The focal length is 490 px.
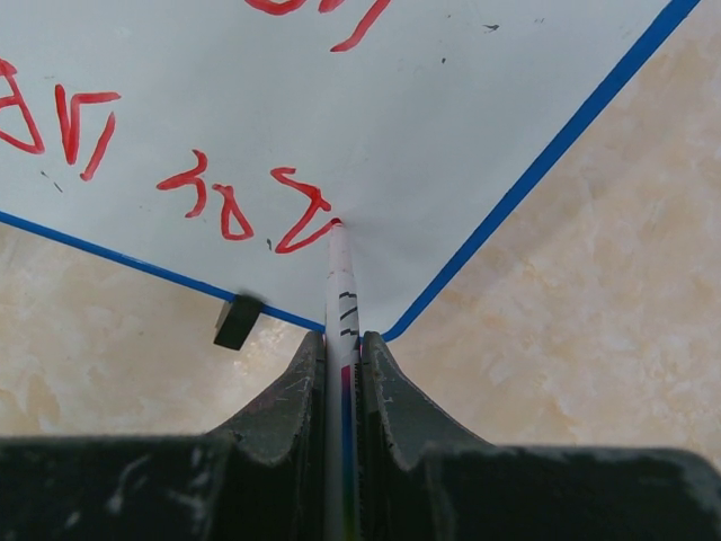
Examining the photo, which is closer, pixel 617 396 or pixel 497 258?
pixel 497 258

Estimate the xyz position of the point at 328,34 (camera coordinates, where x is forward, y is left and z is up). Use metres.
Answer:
(0.135, 0.009, 0.066)

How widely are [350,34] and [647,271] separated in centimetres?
27.1

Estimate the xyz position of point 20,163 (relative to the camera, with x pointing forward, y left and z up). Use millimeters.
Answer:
(178, 126, 39)

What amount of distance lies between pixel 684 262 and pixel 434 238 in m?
0.233

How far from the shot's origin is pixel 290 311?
22.5cm

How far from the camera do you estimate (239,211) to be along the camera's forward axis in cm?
18.4

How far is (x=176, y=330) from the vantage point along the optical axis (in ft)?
0.870

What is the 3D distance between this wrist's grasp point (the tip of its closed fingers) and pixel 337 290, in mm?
16

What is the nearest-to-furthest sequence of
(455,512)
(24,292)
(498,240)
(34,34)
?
(455,512) → (34,34) → (24,292) → (498,240)

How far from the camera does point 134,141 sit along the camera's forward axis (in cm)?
16.6

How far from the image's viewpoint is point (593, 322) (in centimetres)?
31.5

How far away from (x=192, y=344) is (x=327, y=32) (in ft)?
0.623

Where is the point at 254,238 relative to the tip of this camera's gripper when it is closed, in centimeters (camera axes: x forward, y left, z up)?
(4.5, 3.9, 3.4)

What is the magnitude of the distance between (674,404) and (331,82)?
33.9cm

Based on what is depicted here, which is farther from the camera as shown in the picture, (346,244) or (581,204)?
(581,204)

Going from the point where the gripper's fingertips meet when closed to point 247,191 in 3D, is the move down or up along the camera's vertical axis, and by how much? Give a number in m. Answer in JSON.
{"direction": "up", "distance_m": 0.050}

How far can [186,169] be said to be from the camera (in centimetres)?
17.3

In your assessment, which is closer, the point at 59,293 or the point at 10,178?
the point at 10,178

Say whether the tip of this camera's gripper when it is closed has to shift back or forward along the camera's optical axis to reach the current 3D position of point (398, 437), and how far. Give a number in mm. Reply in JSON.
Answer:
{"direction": "back", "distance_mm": 78}

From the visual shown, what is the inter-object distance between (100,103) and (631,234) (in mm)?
300

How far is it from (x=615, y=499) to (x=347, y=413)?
0.076 m

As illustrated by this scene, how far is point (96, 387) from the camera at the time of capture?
26.2 centimetres

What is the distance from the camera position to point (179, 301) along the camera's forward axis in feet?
0.861

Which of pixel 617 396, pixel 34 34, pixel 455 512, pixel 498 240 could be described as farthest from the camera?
pixel 617 396

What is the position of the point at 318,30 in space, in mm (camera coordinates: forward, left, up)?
(135, 12, 66)

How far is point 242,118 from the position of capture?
15.6 centimetres
